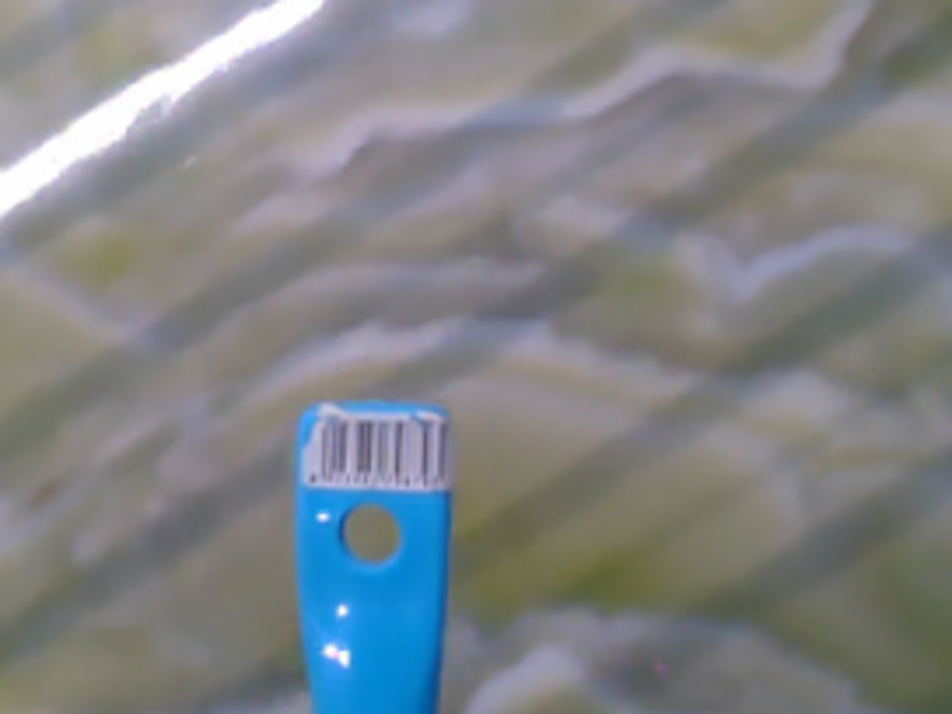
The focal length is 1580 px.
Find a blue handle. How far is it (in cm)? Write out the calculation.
Location: (369, 442)
Endpoints: (302, 631), (442, 631)
Apparent size = 442 - 302 = 140 px
Real size ≈ 1.4 cm
Depth = focal length · real size / apparent size = 1580 · 1.4 / 140 = 15.8 cm
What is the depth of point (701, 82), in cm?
36.0
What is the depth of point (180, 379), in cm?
35.7
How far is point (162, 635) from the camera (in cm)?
34.6
